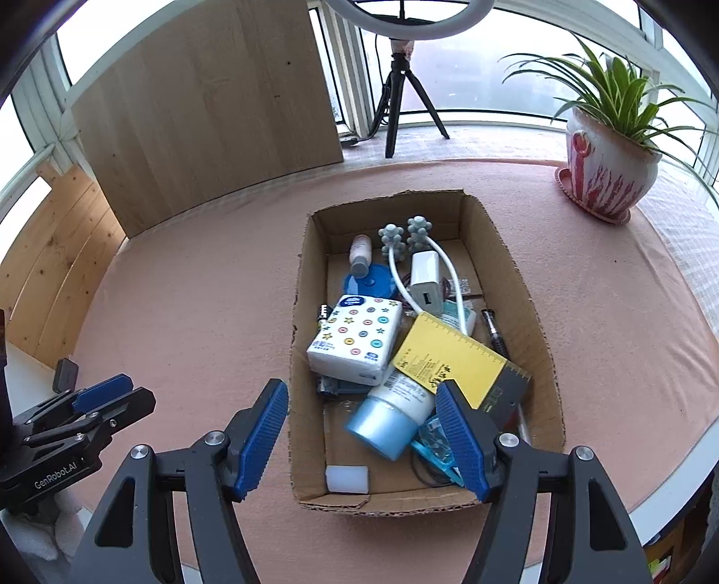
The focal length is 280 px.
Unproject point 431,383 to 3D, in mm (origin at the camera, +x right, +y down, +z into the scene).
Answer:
(47, 48, 176)

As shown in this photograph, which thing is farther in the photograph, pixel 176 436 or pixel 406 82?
pixel 406 82

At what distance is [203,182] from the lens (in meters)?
0.43

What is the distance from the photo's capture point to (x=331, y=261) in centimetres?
29.6

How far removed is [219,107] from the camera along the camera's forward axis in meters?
0.33

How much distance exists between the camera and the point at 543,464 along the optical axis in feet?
0.20

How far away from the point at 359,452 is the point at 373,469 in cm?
1.8

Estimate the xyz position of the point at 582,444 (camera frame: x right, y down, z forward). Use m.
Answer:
(0.189, 0.114, 0.159)

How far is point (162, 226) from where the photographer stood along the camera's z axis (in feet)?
1.51

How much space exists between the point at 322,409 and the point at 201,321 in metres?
0.19

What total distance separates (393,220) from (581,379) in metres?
0.24

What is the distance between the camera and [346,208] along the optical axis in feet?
0.86

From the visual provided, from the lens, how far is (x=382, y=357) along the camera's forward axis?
0.18 meters

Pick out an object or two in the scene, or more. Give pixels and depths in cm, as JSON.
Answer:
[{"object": "yellow notebook", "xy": [454, 360], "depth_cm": 18.3}]

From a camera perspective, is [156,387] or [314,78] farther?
[314,78]

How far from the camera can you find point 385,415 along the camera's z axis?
6.71 inches

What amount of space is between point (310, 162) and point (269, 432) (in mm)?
472

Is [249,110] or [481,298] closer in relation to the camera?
[481,298]
